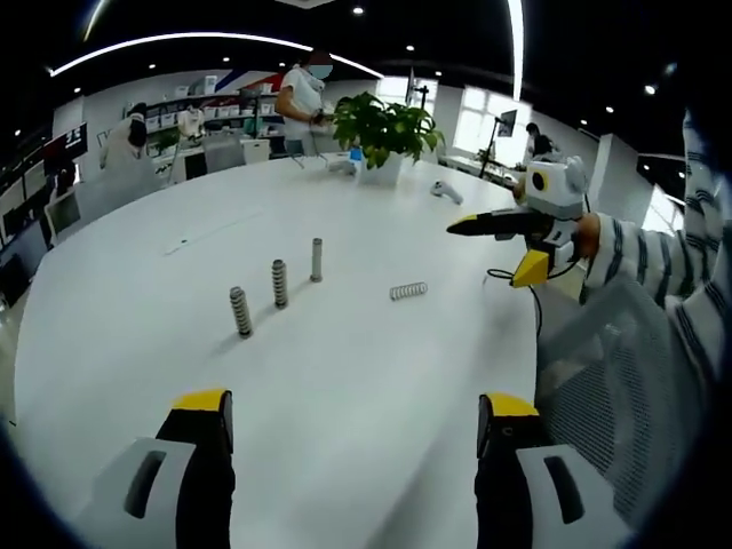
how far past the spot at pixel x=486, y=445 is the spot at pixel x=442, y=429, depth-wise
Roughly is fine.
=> Something like 11 cm.
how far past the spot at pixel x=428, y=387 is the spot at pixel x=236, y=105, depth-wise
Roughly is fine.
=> Something like 372 cm.
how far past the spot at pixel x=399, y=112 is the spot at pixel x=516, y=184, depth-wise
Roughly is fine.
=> Something like 157 cm.
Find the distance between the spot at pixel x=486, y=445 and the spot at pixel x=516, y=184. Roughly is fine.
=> About 300 cm apart.
